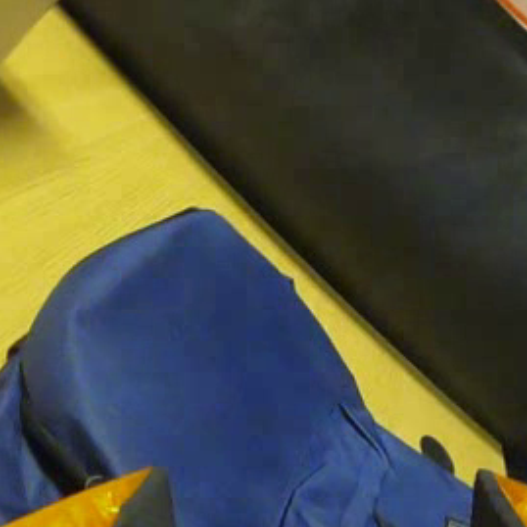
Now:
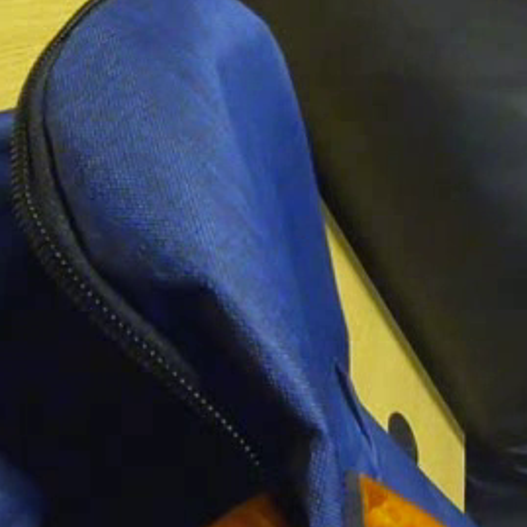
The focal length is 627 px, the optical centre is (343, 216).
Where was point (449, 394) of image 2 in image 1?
[475, 414]
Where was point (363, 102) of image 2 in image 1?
[335, 200]
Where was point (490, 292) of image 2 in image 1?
[481, 323]
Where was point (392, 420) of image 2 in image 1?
[424, 442]
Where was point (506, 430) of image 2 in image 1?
out of view
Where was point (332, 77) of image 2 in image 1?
[306, 186]
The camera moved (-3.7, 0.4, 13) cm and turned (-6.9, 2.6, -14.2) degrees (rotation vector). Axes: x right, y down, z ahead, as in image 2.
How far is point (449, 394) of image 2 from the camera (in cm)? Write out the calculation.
Match in image 1: (475, 414)
Lens distortion: too large to triangulate
Estimated depth ≈ 58.5 cm
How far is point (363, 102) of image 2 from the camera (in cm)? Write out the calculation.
Match in image 1: (335, 200)
Lens distortion: too large to triangulate
Estimated depth ≈ 47.1 cm
